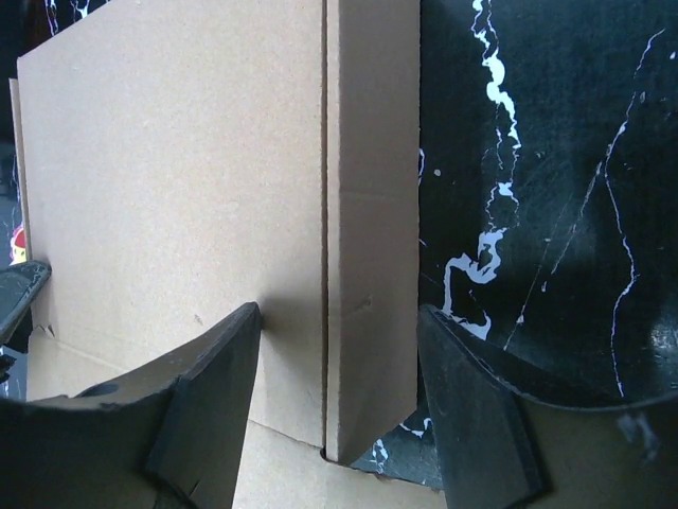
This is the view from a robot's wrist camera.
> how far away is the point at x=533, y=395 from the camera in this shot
2.8 inches
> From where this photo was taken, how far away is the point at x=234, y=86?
5.9 inches
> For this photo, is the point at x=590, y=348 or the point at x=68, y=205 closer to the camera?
The point at x=590, y=348
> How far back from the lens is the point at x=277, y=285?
5.7 inches
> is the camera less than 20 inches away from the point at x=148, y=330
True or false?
True
